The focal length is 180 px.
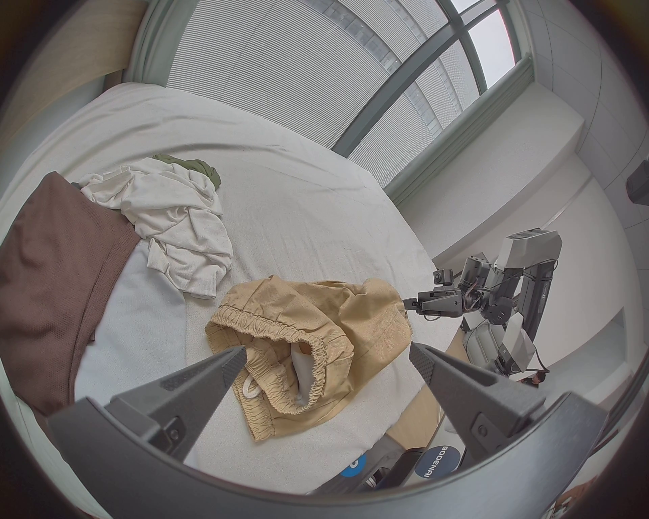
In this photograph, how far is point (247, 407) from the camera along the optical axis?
169 mm

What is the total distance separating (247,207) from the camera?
0.373 m

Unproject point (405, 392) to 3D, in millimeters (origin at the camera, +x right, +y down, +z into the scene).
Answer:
(193, 319, 336)

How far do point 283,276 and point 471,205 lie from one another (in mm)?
2093

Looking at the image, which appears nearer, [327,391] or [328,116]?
[327,391]

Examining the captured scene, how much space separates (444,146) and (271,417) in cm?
220.6

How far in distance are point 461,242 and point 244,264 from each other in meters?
2.189

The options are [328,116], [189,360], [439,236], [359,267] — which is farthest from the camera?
[439,236]

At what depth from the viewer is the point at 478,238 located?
5.631ft

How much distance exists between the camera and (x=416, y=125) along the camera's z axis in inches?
48.06

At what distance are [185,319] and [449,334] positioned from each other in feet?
3.110

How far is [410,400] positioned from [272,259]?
1.544ft

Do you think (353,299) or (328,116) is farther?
(328,116)

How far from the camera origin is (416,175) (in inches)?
64.28

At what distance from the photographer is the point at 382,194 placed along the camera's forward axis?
130.6 centimetres

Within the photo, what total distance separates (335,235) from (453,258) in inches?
88.23

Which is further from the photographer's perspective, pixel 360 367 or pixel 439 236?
pixel 439 236

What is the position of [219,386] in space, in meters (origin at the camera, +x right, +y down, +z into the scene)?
(-0.048, 0.057, 0.061)

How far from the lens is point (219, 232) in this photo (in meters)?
0.263

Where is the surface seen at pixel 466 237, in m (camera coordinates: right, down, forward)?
(1.555, -0.246, 1.596)

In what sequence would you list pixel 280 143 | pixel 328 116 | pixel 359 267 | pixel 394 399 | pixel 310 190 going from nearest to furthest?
pixel 394 399 → pixel 359 267 → pixel 310 190 → pixel 280 143 → pixel 328 116

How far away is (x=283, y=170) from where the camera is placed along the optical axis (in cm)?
56.1

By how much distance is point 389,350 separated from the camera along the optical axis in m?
0.245
